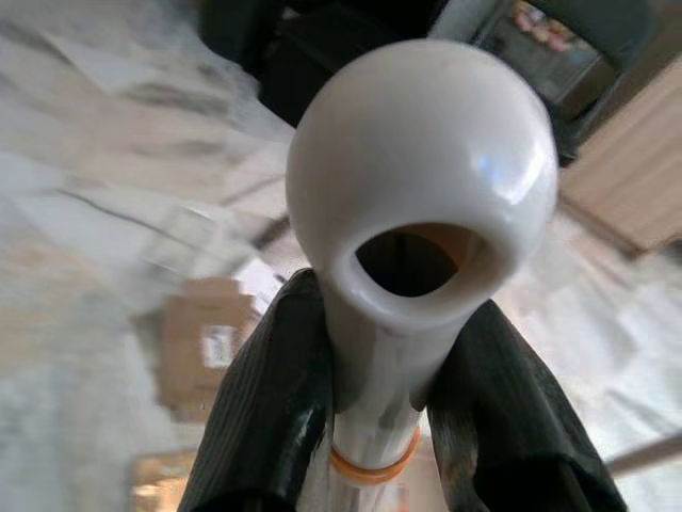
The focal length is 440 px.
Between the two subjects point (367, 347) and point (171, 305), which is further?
point (171, 305)

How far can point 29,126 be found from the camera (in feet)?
2.978

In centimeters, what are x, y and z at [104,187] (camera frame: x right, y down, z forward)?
(-51.5, -14.8, 91.5)

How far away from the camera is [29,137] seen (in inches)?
35.33

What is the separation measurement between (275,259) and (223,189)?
22.6cm

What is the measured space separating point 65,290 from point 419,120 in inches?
36.54

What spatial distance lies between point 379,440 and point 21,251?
3.106 feet

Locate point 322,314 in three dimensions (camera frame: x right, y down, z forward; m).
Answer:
(-0.004, 0.010, 0.071)

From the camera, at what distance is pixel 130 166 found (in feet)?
3.178

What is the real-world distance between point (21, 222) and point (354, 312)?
987 millimetres

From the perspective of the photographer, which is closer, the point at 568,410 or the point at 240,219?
the point at 568,410

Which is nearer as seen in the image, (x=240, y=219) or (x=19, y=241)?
(x=19, y=241)

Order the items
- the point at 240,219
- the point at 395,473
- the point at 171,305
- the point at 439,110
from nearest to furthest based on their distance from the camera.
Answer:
the point at 439,110
the point at 395,473
the point at 171,305
the point at 240,219

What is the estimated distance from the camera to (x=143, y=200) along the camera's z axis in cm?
94.0

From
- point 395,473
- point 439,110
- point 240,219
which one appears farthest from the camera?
point 240,219

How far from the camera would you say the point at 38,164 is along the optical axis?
2.881 feet

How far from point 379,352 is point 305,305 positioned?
0.052 feet

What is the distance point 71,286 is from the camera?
0.813 m

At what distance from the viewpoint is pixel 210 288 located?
2.637ft

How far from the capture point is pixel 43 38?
1054mm

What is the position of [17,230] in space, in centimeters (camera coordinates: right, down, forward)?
(-62.5, -4.8, 81.4)

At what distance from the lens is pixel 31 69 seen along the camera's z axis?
985 millimetres

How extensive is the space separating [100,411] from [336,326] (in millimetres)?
845
